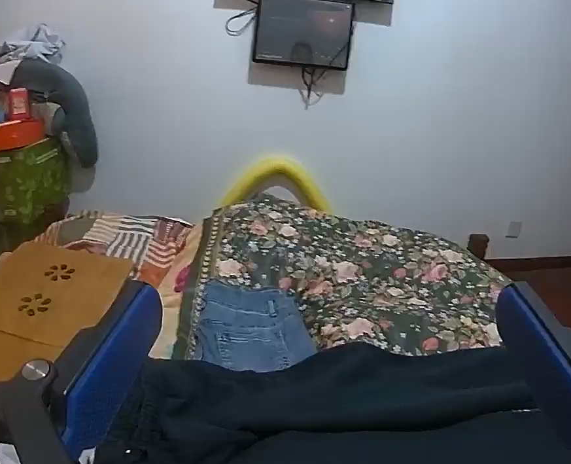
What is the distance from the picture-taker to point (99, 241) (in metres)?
1.051

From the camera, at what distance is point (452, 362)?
0.566 m

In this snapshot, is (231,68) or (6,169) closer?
(6,169)

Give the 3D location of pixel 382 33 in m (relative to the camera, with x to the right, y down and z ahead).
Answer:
(0.405, -0.838, 1.527)

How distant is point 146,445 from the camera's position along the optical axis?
0.424 m

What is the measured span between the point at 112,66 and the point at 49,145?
1.459 feet

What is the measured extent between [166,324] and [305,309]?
28.0 centimetres

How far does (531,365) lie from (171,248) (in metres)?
1.120

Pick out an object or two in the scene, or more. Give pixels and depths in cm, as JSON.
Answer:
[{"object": "floral bedspread", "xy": [392, 273], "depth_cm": 88.6}, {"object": "green basket", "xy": [6, 181], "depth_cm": 127.4}, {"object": "yellow foam bumper", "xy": [275, 168], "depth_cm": 174.2}]

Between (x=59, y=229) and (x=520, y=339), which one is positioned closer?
(x=520, y=339)

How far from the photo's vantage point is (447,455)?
393 mm

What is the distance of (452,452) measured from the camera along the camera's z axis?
0.396 m

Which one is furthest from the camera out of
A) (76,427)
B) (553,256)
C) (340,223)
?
(553,256)

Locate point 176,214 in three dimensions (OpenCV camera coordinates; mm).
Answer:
(-507, -70, 1833)

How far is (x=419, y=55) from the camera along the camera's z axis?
5.138 feet

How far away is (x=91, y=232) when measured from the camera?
1.091m

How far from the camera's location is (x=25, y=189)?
52.15 inches

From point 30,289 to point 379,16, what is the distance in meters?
1.603
